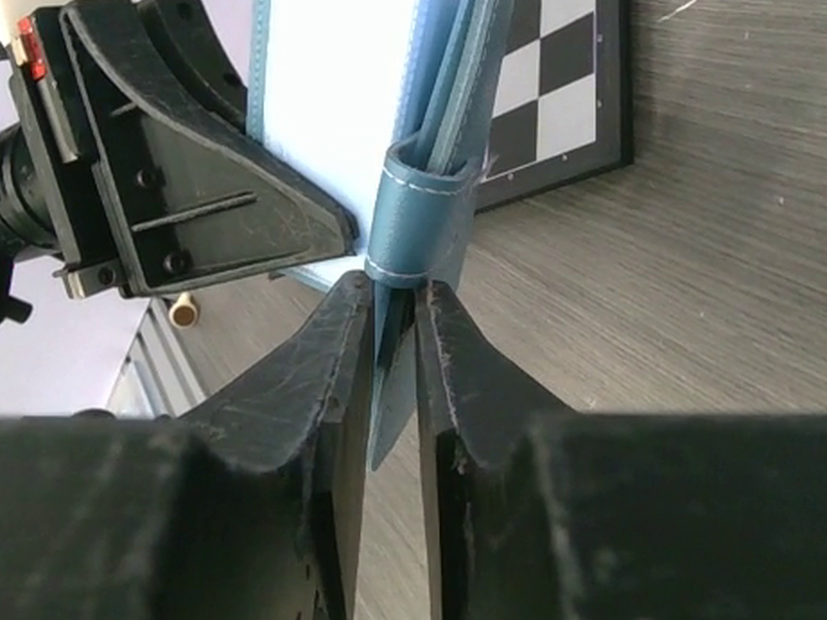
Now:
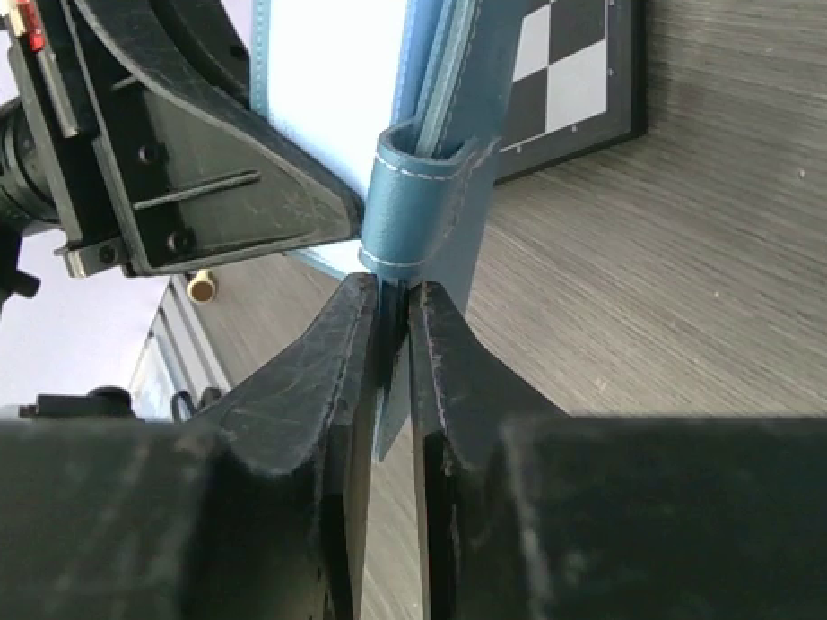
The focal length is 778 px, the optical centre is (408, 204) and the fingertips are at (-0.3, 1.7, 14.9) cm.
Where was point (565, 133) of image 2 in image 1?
[556, 161]
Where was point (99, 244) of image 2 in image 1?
[97, 266]
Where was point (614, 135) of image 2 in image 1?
[603, 163]
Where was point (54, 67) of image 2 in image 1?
[55, 94]
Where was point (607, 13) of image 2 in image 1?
[595, 49]
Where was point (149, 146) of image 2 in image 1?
[147, 170]
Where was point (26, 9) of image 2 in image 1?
[28, 40]
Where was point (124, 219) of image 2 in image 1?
[122, 241]
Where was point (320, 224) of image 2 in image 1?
[315, 242]
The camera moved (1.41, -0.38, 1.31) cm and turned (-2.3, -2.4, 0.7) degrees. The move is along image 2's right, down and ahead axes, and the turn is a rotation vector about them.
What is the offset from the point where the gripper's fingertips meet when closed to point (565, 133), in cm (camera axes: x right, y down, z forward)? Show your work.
Match in image 1: (556, 161)
Lens distortion: small
Without the rotation = (556, 161) rotated by (2.3, 2.4, -0.7) degrees = (590, 127)
Disparity in x = 590 − 565 = 25 px
Pixels from centre = 590 − 408 = 182 px
Depth = (focal length × move right − pixels from centre × move ahead) / disparity = (778 × 1.41 − 182 × 1.31) / 25 = (1096.98 − 238.42) / 25 = 858.56 / 25 = 34.3 cm
Right of the camera = (x − centre x) × depth / focal length = (565 − 408) × 34.3 / 778 = 6.9 cm
Down from the camera = (y − centre y) × depth / focal length = (133 − 204) × 34.3 / 778 = -3.1 cm
Offset = (right, down, depth) − fingertips = (6.9, -3.1, 34.3) − (-0.3, 1.7, 14.9) = (7.2, -4.8, 19.4) cm
Is that point where the fingertips would close? no
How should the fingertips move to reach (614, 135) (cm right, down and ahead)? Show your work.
Match in image 1: (603, 163)
Lens distortion: small
Without the rotation = (603, 163) rotated by (2.3, 2.4, -0.7) degrees = (638, 128)
Disparity in x = 638 − 614 = 24 px
Pixels from centre = 638 − 408 = 230 px
Depth = (focal length × move right − pixels from centre × move ahead) / disparity = (778 × 1.41 − 230 × 1.31) / 24 = (1096.98 − 301.3) / 24 = 795.68 / 24 = 33.2 cm
Right of the camera = (x − centre x) × depth / focal length = (614 − 408) × 33.2 / 778 = 8.8 cm
Down from the camera = (y − centre y) × depth / focal length = (135 − 204) × 33.2 / 778 = -2.9 cm
Offset = (right, down, depth) − fingertips = (8.8, -2.9, 33.2) − (-0.3, 1.7, 14.9) = (9.1, -4.6, 18.3) cm
Is that point where the fingertips would close? no
